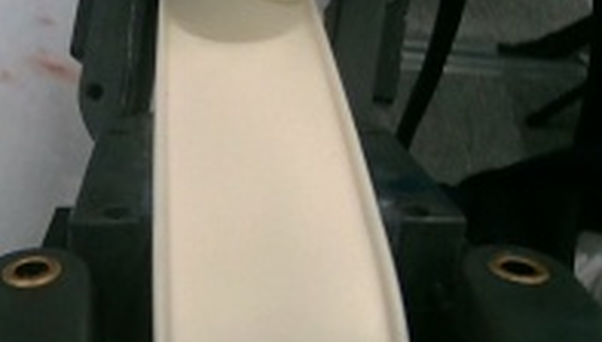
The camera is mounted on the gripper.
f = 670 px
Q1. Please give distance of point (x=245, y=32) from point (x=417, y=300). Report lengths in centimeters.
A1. 4.4 cm.

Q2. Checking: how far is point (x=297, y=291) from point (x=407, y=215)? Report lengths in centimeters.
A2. 2.0 cm.

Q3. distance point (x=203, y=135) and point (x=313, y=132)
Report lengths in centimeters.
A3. 1.4 cm.

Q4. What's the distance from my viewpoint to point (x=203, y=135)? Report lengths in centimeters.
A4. 8.3 cm.

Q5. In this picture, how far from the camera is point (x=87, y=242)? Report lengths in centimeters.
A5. 7.5 cm.

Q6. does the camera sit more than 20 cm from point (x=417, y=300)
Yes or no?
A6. No.

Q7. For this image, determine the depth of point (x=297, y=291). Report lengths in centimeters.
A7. 7.0 cm.

